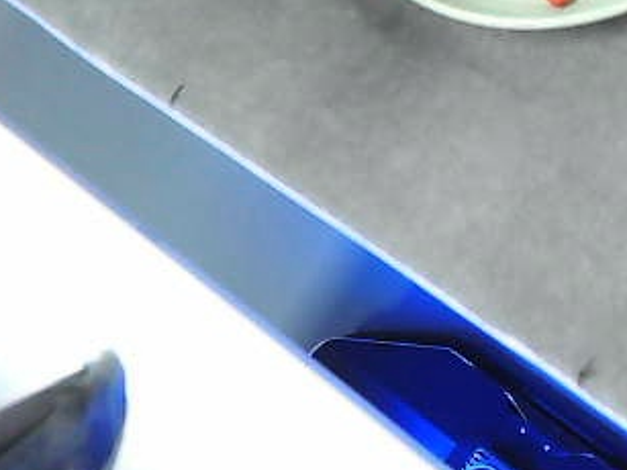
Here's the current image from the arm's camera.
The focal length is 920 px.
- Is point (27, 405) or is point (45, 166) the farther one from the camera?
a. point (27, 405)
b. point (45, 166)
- b
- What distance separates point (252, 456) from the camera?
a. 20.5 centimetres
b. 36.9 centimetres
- b
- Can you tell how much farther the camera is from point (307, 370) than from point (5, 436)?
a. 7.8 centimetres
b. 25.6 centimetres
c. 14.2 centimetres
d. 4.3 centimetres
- b
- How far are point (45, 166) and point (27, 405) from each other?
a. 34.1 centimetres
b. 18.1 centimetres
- a
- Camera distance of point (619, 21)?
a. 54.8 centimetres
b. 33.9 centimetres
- b
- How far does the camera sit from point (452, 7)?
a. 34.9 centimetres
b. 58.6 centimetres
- a
